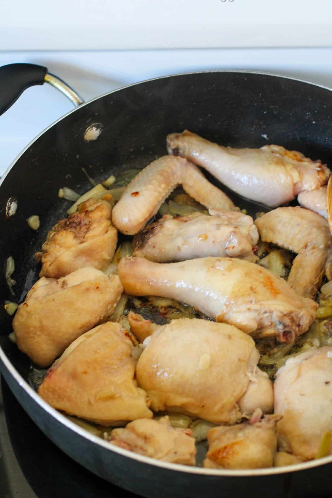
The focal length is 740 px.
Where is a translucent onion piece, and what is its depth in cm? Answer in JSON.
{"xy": [88, 195], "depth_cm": 51.9}
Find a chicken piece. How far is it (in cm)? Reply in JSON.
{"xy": [225, 293], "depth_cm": 42.9}
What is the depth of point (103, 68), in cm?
49.0
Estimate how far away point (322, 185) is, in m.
0.489
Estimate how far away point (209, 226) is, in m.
0.464
